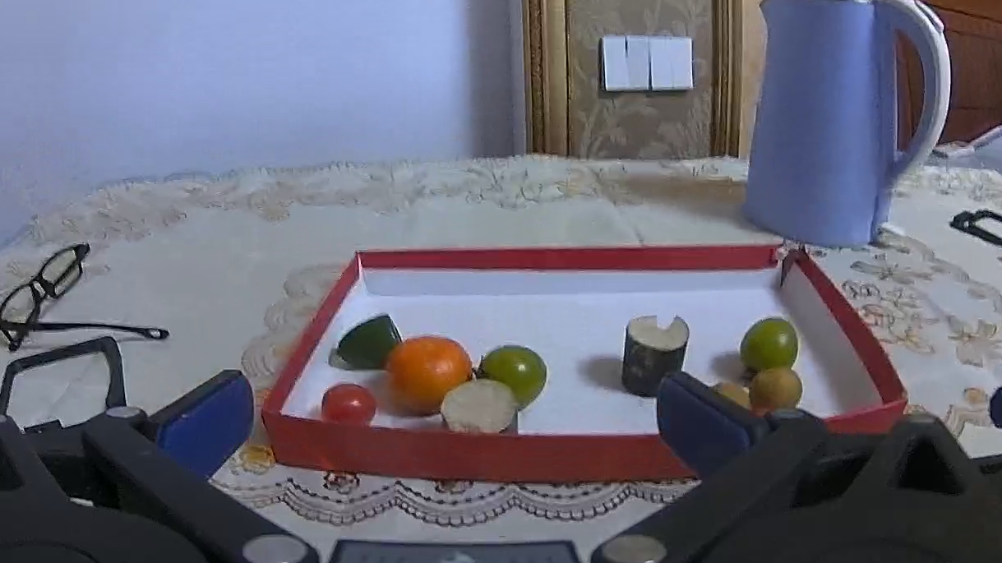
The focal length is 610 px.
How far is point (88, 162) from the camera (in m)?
0.979
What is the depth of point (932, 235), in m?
0.483
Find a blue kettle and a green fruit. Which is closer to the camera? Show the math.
Blue kettle: pixel (826, 165), depth ≈ 46.6 cm
Green fruit: pixel (511, 366), depth ≈ 29.8 cm
Depths: 29.8 < 46.6
Closer: green fruit
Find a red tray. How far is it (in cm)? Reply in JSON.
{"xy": [561, 302], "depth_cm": 41.2}
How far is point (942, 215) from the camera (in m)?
0.530
